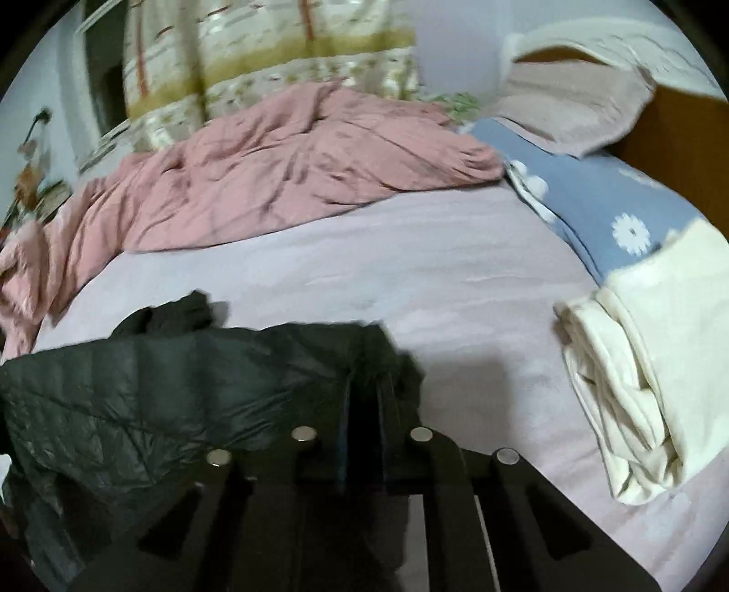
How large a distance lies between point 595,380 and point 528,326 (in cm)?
8.6

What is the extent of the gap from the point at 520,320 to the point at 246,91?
110.1 centimetres

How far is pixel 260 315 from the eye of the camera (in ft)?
0.94

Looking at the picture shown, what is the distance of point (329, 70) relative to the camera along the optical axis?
0.75 meters

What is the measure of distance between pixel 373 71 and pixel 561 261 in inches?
37.20

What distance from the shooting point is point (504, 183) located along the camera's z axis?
433 millimetres

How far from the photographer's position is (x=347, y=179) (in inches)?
15.82

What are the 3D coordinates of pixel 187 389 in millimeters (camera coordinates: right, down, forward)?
(-131, 62, 173)

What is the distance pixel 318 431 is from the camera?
7.8 cm

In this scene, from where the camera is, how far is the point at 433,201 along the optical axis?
1.317 feet

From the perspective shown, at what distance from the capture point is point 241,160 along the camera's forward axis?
45.4 cm

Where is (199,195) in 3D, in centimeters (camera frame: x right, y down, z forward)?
(-30.8, -21.0, 43.1)

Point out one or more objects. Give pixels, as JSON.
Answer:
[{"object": "blue flowered pillow", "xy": [606, 201]}, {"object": "wooden headboard", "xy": [675, 150]}, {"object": "folded cream garment", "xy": [638, 364]}, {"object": "jacket", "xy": [160, 387]}]

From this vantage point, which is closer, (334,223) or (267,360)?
(267,360)

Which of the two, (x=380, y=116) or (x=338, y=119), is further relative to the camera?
(x=338, y=119)

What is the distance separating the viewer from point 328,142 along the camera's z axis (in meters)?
0.41

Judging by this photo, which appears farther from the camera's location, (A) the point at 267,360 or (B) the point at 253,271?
(B) the point at 253,271

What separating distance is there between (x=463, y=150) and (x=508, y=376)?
0.36 metres
